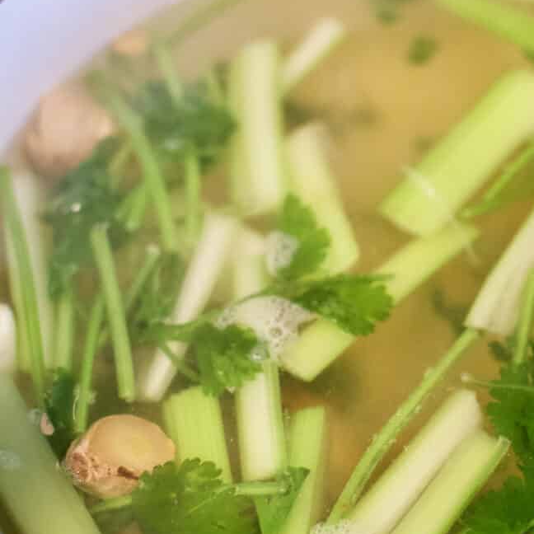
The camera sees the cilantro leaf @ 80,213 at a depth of 435 millimetres.
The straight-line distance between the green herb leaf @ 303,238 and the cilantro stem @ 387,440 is 72 millimetres.
